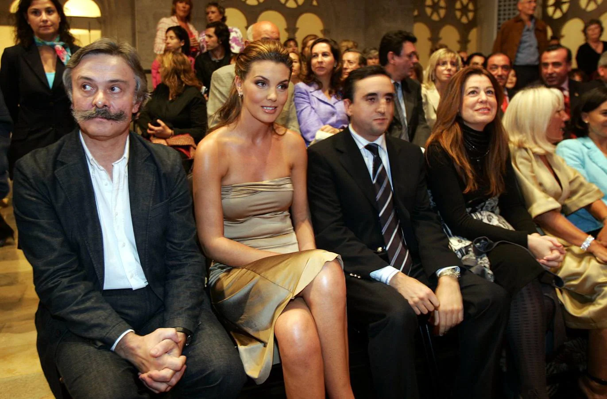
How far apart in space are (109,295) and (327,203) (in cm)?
111

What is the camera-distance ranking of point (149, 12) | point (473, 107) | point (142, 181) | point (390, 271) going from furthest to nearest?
point (149, 12) > point (473, 107) > point (390, 271) > point (142, 181)

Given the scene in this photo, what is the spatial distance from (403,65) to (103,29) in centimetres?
535

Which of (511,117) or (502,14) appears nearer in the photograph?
(511,117)

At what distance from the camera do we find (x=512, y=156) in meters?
3.25

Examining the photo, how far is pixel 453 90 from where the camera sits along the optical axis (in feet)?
10.2

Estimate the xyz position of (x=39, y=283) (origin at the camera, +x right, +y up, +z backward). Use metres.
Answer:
(-0.92, -0.29, -1.93)

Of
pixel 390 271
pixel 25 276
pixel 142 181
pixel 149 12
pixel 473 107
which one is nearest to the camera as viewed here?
pixel 142 181

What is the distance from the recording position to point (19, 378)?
2650 mm

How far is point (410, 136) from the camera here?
4.49 m

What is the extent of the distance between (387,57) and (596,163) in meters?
2.02

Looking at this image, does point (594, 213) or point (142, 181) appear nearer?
point (142, 181)

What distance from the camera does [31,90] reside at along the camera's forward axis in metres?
3.35

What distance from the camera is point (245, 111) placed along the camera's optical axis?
261 cm

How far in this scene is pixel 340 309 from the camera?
7.07 feet

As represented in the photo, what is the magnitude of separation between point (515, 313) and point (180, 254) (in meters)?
1.61

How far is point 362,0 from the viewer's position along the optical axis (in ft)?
31.0

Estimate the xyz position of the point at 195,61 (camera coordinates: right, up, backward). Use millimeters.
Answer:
(-1104, 1404, -5672)

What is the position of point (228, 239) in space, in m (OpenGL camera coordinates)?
(-0.33, -0.17, -2.41)

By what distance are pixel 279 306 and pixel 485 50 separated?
956 centimetres

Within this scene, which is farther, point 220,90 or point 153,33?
point 153,33

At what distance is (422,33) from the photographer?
10.3 m

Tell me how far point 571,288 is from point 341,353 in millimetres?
1453
